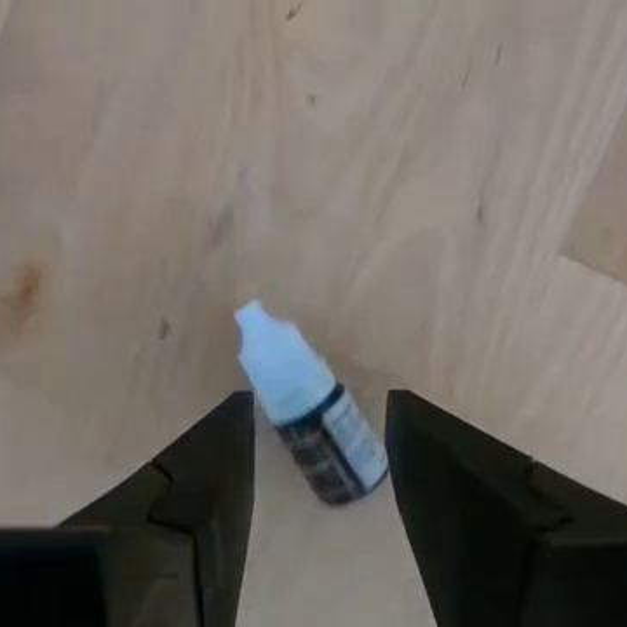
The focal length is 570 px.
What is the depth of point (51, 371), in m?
0.13
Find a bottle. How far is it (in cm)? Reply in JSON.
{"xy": [317, 418], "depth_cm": 12.1}
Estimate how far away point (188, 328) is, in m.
0.13
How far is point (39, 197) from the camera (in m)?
0.12
